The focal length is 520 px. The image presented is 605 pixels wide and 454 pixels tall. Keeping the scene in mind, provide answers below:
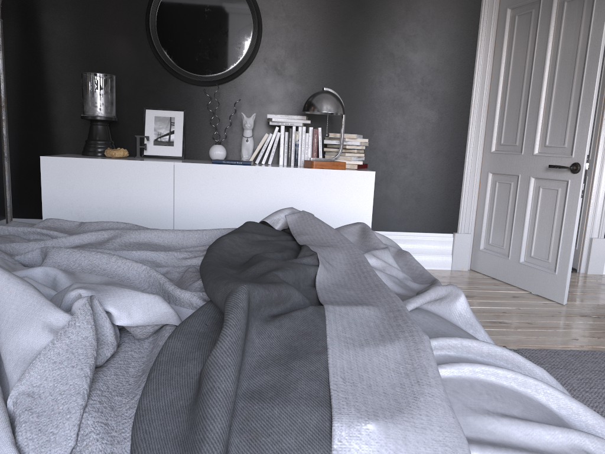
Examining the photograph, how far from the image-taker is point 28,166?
431 centimetres

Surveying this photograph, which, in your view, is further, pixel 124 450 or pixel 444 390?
pixel 444 390

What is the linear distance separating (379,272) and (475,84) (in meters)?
3.32

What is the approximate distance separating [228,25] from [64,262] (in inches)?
129

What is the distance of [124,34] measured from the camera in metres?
4.18

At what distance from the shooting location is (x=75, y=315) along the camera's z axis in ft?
3.01

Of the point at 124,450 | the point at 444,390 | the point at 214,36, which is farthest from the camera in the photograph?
the point at 214,36

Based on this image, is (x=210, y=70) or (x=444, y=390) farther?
(x=210, y=70)

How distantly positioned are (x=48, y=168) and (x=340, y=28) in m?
2.51

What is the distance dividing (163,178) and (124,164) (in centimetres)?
29

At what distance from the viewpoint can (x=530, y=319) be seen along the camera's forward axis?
345 cm

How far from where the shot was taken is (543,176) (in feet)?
13.0

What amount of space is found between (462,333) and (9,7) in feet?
14.3

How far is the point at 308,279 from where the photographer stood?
140 cm

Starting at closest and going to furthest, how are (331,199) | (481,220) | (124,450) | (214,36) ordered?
(124,450) < (331,199) < (214,36) < (481,220)

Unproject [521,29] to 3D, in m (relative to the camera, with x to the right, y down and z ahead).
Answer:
(1.75, -1.66, 4.18)

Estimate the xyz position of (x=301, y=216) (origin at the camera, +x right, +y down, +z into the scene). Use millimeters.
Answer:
(-4, -91, 2234)

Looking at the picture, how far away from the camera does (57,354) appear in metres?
0.87

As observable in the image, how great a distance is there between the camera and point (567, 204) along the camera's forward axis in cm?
376

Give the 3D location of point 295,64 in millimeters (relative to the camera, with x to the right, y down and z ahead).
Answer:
(-56, -1434, 4335)

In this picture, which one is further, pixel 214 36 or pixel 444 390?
pixel 214 36

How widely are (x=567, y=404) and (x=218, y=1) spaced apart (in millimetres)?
4022

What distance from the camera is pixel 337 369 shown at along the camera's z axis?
0.89m
